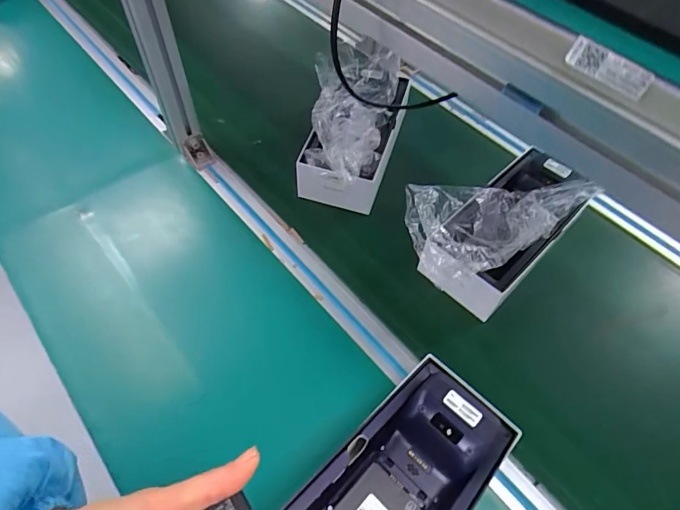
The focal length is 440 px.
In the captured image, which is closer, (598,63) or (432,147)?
(598,63)

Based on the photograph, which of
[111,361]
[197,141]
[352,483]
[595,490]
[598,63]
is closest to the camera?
[598,63]

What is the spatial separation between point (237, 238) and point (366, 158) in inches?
8.58

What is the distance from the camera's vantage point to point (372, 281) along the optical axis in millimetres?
645

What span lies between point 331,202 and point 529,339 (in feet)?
1.147

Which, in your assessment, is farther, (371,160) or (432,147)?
(432,147)

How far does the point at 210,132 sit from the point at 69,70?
14.33 inches

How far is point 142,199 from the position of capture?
2.321 ft

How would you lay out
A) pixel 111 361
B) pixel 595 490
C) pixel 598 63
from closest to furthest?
1. pixel 598 63
2. pixel 595 490
3. pixel 111 361

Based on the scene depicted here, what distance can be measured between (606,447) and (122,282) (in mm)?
703

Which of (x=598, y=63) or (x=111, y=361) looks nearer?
(x=598, y=63)

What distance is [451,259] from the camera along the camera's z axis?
53.5cm

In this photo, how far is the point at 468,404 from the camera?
41.9 centimetres

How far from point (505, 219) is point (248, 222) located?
367 millimetres

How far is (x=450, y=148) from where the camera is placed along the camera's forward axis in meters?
0.953

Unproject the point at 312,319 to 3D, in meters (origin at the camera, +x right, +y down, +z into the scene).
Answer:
(-0.038, 0.089, 0.615)

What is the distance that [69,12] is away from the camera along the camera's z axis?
0.908 m

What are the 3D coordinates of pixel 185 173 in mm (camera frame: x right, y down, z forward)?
(-248, -130, 715)

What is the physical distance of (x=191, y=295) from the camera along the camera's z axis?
655 millimetres

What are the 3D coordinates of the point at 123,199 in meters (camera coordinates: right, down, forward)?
(-0.352, -0.091, 0.726)

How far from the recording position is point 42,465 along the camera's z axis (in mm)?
251

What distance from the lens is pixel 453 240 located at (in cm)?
54.8

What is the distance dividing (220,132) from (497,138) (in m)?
0.514
